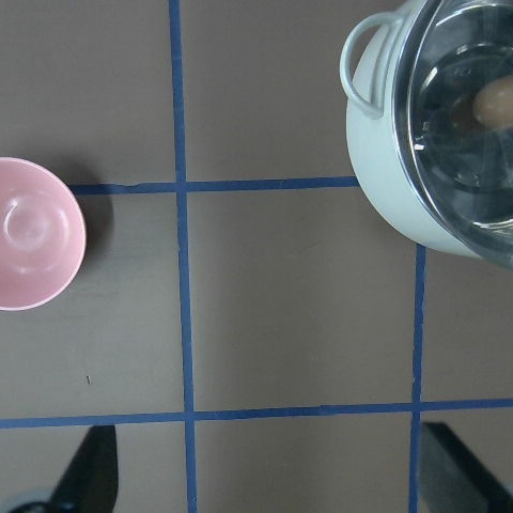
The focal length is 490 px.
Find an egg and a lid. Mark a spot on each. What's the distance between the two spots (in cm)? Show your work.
Egg: pixel (512, 100), depth ≈ 40.9 cm
Lid: pixel (481, 66), depth ≈ 43.6 cm
Difference across the image ≈ 4.1 cm
Depth difference = 43.6 - 40.9 = 2.7 cm
Straight-line distance = √(difference across the image² + depth difference²) = √(4.1² + 2.7²) = 4.9 cm
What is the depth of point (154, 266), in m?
0.494
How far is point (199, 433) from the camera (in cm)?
51.9
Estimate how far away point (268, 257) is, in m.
0.496
